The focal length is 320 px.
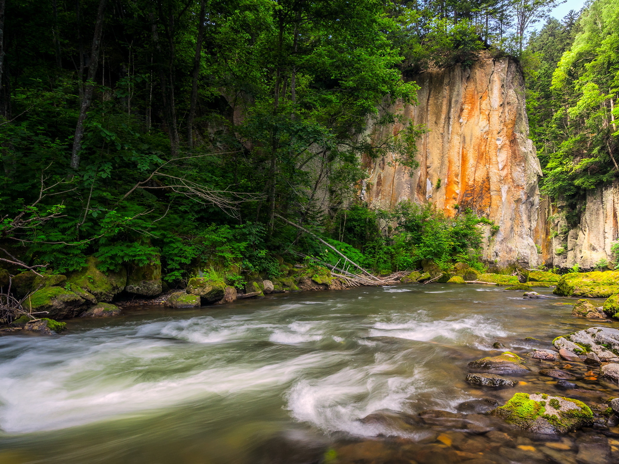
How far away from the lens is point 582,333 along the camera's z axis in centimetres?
483

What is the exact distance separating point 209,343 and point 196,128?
13.4 metres

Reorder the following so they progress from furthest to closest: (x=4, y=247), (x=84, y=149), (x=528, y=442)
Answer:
(x=84, y=149) → (x=4, y=247) → (x=528, y=442)

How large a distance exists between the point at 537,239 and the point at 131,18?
37200 mm

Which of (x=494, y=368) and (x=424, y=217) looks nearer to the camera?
(x=494, y=368)

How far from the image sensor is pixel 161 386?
4025 millimetres

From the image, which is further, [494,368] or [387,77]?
[387,77]

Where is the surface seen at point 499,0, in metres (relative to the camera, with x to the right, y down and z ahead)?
(14.21, -17.31, 23.18)

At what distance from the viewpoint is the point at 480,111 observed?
77.8 ft

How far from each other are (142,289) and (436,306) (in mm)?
8096

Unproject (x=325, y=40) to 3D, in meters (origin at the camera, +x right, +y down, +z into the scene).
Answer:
(0.79, -8.88, 14.86)

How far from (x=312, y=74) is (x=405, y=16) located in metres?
10.7

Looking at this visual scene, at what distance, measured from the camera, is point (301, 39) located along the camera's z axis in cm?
1498

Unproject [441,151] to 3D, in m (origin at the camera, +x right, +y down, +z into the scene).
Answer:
(10.41, -6.32, 24.58)

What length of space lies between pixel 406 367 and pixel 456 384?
0.84m

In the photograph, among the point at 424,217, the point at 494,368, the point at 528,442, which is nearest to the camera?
the point at 528,442

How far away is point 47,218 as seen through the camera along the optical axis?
6285mm

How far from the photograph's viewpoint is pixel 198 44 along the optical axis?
11.6 meters

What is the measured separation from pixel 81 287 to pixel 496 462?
802cm

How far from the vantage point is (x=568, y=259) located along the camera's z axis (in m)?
27.5

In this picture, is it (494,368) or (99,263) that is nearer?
(494,368)

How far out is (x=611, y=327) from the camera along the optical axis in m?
5.57

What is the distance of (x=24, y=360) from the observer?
4.60 meters
